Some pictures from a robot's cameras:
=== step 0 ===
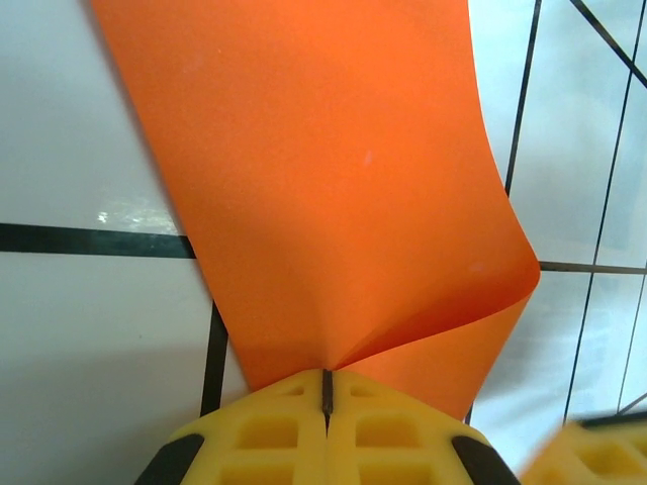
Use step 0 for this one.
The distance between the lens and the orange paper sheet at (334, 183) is 9 cm.
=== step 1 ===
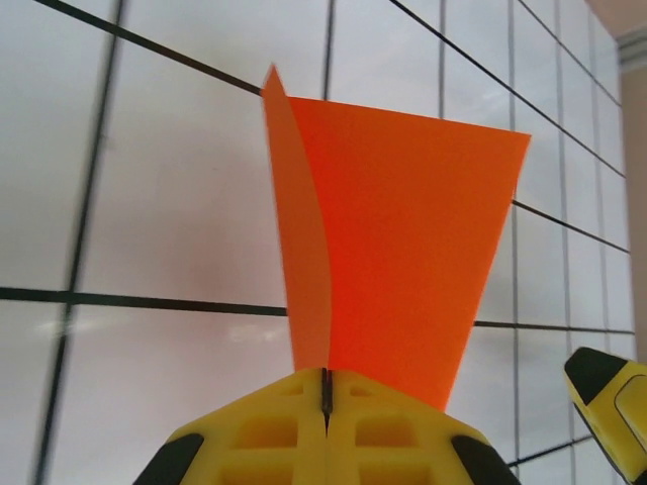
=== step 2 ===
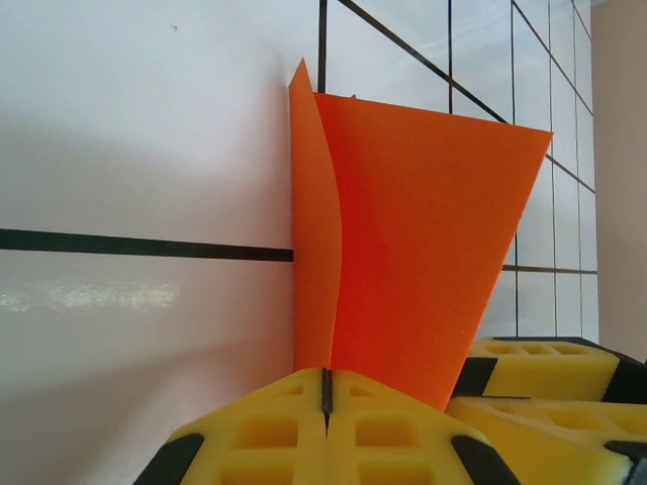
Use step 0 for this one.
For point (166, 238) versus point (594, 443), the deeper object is point (594, 443).
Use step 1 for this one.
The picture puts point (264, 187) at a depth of 18 cm.
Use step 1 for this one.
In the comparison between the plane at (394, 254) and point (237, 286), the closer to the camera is the plane at (394, 254).
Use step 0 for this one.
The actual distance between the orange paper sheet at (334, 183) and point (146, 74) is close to 4 cm.
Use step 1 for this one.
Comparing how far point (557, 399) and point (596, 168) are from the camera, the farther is point (596, 168).
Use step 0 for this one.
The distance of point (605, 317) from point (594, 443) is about 16 cm.
